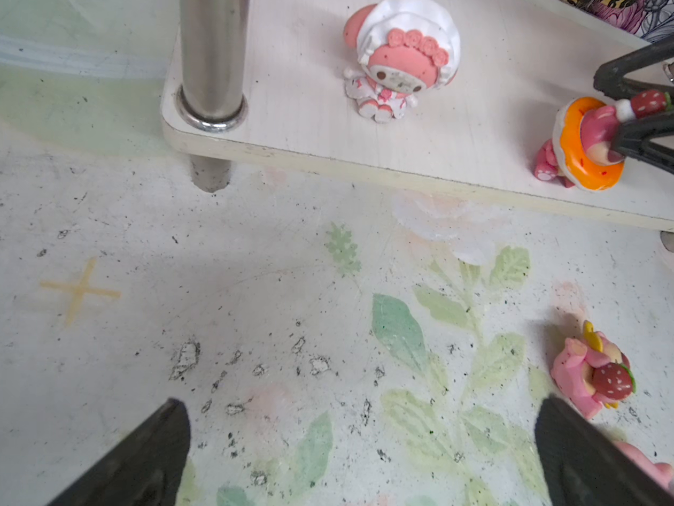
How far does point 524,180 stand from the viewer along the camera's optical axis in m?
0.22

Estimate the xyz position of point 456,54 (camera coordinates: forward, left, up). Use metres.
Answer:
(0.160, -0.057, 0.089)

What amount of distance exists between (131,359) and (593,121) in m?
0.27

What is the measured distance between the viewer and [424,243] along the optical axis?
263 millimetres

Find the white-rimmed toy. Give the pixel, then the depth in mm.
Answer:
[402, 58], 156 mm

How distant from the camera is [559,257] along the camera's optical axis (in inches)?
11.96

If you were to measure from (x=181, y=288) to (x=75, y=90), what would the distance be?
0.424 ft

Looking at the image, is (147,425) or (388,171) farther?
(388,171)

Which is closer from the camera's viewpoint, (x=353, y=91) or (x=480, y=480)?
(x=353, y=91)

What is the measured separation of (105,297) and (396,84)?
0.17 meters

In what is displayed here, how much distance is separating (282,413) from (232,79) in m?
0.16

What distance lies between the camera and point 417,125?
208 mm

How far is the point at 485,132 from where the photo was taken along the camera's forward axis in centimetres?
22.6

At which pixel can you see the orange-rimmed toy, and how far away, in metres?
(582, 153), 0.193 metres

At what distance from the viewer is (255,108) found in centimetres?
17.6

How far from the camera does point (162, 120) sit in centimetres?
16.3

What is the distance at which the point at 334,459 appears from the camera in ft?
0.67

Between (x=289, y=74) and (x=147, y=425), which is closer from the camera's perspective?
(x=147, y=425)

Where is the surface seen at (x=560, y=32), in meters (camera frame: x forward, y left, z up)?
(0.304, -0.210, 0.192)
